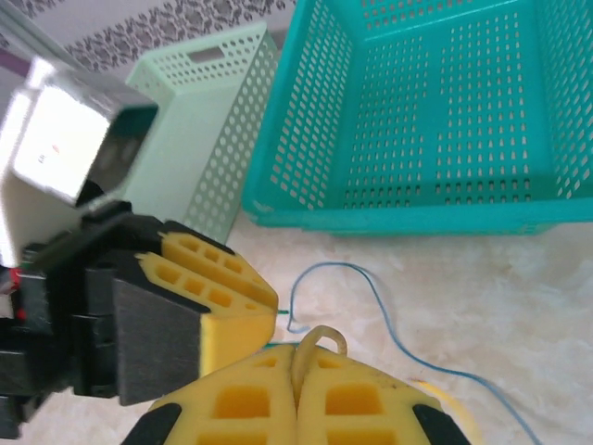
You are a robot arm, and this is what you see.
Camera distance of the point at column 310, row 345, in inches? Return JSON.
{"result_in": 3.4}
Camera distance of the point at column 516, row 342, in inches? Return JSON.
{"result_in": 10.4}
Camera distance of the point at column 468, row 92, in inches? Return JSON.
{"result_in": 14.6}
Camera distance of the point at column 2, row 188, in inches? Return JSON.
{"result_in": 4.7}
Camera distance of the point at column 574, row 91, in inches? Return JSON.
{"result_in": 10.5}
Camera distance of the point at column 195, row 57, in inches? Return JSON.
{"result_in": 21.2}
